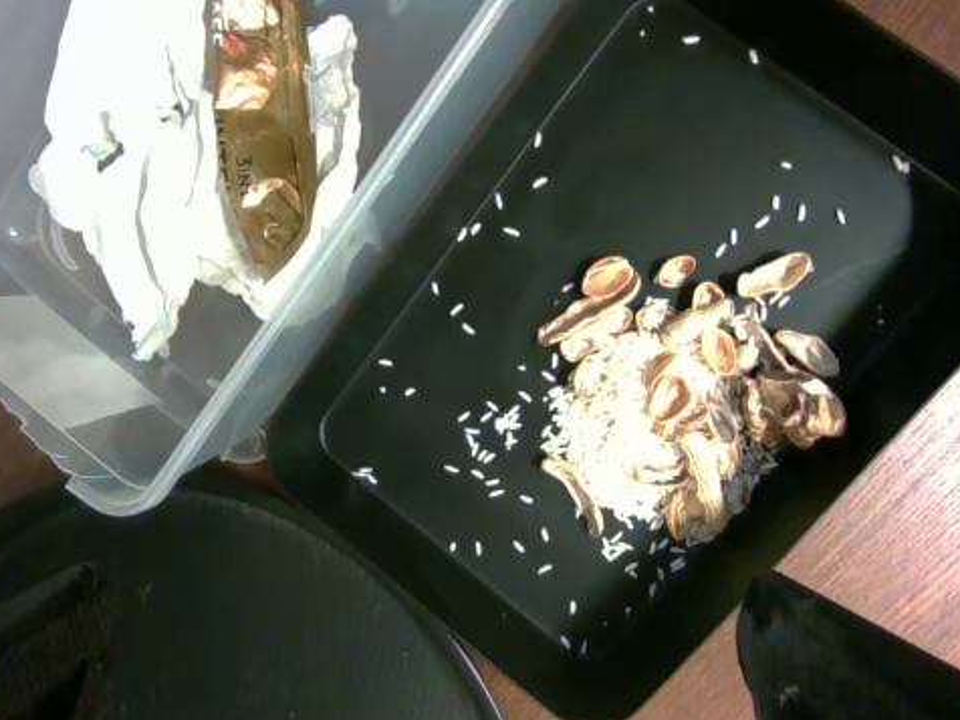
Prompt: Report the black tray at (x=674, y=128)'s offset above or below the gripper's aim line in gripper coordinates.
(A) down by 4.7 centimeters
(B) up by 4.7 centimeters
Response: (B) up by 4.7 centimeters

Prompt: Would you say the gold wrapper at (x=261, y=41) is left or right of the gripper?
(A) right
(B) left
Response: (B) left

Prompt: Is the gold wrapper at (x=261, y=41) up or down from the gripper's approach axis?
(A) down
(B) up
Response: (B) up

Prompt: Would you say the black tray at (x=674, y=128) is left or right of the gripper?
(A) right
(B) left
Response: (A) right

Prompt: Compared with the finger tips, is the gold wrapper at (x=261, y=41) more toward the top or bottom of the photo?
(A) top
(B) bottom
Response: (A) top

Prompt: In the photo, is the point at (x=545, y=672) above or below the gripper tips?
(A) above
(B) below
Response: (B) below

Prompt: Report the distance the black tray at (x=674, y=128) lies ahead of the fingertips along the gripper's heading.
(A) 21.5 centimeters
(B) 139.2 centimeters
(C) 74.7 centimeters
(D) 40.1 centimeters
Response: (A) 21.5 centimeters

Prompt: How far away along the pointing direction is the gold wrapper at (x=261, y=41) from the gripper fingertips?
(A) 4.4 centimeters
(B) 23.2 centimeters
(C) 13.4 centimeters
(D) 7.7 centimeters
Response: (B) 23.2 centimeters

